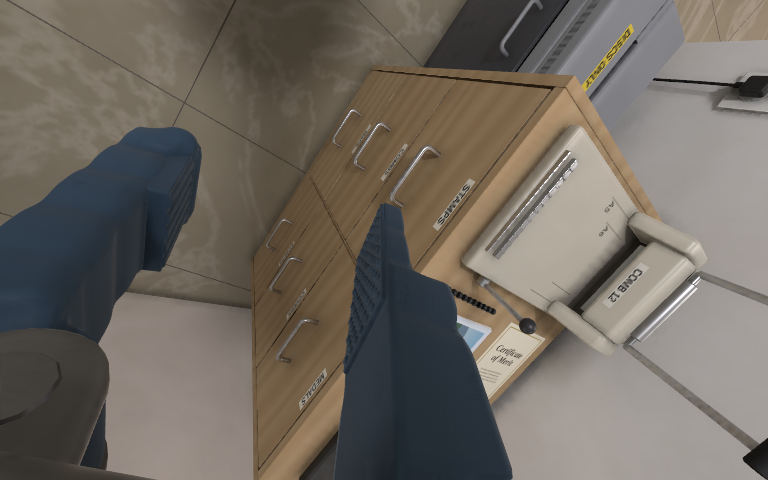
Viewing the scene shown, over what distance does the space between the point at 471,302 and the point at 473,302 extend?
13 mm

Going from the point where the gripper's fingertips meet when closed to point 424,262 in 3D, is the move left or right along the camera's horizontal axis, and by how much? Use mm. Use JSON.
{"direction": "right", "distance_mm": 68}

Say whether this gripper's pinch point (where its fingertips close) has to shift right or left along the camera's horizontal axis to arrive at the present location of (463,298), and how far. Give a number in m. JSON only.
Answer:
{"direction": "right", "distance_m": 0.139}

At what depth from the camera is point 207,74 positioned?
902mm

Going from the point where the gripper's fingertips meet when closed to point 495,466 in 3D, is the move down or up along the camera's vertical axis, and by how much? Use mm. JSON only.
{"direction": "down", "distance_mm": 39}

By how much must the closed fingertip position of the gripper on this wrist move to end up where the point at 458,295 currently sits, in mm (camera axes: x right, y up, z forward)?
(129, -94, 363)

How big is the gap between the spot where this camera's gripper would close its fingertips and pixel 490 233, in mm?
343

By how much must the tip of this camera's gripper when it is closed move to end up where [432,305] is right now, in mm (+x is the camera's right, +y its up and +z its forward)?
(20, -21, -64)

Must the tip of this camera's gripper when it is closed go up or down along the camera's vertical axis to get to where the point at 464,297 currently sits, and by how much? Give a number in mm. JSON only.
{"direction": "down", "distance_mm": 99}

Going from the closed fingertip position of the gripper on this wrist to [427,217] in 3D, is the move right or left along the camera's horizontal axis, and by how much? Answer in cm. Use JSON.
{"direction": "right", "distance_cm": 7.8}

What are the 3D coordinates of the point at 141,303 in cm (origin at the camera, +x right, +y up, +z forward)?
(-84.6, -22.1, 109.0)

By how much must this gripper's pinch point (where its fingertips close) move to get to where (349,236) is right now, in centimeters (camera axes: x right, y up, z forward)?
(-6.7, 0.3, 53.7)

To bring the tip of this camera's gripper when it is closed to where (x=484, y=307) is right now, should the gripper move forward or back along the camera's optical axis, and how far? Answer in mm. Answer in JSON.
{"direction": "forward", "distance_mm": 401}

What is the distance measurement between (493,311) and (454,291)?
0.375ft

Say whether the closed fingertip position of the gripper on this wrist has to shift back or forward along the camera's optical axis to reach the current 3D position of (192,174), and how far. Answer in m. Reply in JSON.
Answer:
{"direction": "back", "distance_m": 0.032}

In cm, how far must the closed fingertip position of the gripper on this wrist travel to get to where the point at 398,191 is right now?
46.9

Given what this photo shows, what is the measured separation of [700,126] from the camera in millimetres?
680

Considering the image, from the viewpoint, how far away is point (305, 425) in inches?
21.28

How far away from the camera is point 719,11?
57.36 inches
